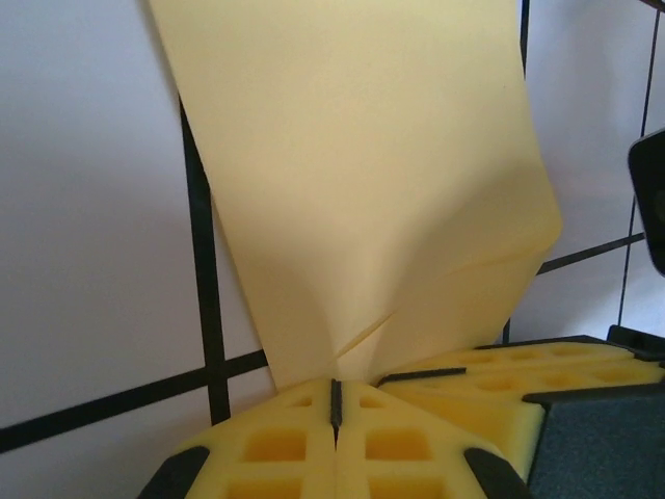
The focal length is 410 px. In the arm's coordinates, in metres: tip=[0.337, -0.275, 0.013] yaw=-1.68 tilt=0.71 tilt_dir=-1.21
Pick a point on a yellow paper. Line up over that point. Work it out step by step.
Yellow paper: pixel (361, 127)
Going straight down, the gripper lands at: (327, 395)
Error right in the picture ≈ 0.007 m
Error up in the picture ≈ 0.061 m
Picture right, in the arm's axes = (cos(yaw), sin(yaw)) = (cos(-1.68), sin(-1.68)) = (-0.109, -0.994)
Picture up, in the arm's axes = (-sin(yaw), cos(yaw)) = (0.994, -0.109)
Move = error right × picture right + error up × picture up = 0.007 × (-0.109, -0.994) + 0.061 × (0.994, -0.109) = (0.060, -0.014) m
Target = tip + move = (0.337, -0.275) + (0.060, -0.014) = (0.397, -0.289) m
Length of the move = √(0.060² + (-0.014)²) = 0.062 m
Already lined up (within 0.02 m)? 0.062 ≥ 0.02, so no
